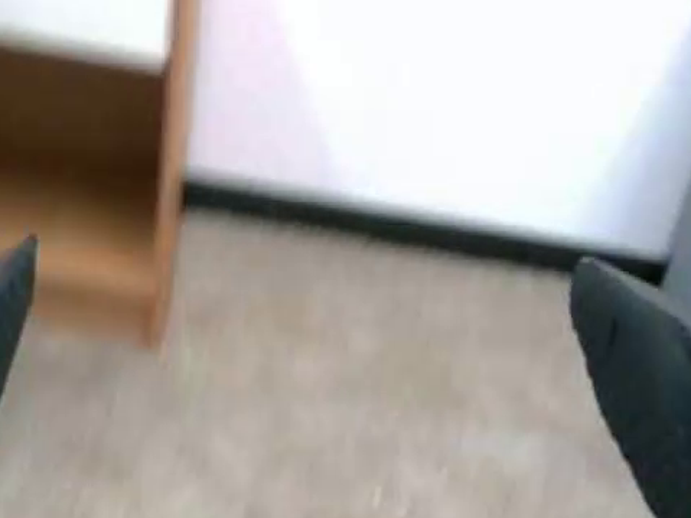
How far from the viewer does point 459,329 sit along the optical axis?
106.6 cm

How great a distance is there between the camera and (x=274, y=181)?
3.783ft

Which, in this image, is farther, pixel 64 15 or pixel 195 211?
pixel 195 211

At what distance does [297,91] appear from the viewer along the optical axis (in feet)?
3.63

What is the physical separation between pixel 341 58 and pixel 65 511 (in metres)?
0.67

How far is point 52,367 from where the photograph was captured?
789mm

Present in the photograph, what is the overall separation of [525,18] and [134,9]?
632 mm

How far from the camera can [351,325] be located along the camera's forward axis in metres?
1.00

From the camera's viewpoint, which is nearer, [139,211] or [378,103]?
[139,211]

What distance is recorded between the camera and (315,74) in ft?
3.62

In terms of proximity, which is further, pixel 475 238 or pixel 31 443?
pixel 475 238

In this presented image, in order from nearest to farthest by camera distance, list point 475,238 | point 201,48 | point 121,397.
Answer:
point 121,397, point 201,48, point 475,238

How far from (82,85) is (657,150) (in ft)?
3.01

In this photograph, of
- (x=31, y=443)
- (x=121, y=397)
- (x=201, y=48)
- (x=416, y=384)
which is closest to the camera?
(x=31, y=443)

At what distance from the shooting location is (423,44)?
3.635 ft

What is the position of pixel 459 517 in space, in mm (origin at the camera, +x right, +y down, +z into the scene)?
(121, 210, 781)

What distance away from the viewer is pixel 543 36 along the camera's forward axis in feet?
3.70

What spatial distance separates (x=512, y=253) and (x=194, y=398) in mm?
647

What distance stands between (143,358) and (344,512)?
28.5cm

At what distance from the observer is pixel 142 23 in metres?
0.72

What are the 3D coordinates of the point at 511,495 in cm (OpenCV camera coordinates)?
(18.5, 20.1, 82.6)

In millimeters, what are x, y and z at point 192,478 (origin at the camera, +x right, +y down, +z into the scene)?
(-159, 172, 719)

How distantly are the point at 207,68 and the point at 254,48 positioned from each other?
0.252 feet
